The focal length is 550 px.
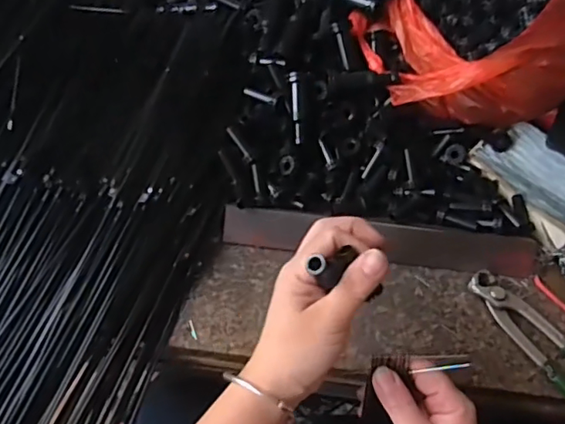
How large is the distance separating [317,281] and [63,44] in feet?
1.157

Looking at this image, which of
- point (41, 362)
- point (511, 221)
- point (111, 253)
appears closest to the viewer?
point (41, 362)

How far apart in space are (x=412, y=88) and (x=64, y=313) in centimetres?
36.8

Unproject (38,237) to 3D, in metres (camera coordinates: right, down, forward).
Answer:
(-0.202, 0.022, 0.459)

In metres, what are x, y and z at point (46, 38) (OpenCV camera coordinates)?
(-0.217, -0.158, 0.525)

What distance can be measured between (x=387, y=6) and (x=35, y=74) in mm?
338

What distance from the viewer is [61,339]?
427 millimetres

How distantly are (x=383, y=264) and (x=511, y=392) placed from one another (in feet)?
0.699

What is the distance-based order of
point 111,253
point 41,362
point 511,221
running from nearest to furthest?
1. point 41,362
2. point 111,253
3. point 511,221

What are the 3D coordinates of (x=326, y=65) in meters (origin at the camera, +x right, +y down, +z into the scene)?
(0.043, -0.141, 0.553)

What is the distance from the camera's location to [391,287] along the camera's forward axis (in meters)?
0.500

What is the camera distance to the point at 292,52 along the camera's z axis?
547 mm

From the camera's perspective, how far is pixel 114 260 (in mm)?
458

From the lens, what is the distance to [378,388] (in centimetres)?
36.8

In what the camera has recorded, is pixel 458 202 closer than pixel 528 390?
No

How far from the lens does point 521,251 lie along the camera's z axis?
0.518 metres

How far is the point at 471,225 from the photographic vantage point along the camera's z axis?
1.675 ft

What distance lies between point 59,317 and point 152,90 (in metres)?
0.227

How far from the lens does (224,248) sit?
20.35 inches

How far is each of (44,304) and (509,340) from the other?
39.3 centimetres

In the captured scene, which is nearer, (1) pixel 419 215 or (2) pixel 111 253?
(2) pixel 111 253

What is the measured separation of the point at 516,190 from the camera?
52.8cm

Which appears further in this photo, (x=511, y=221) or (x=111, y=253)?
(x=511, y=221)
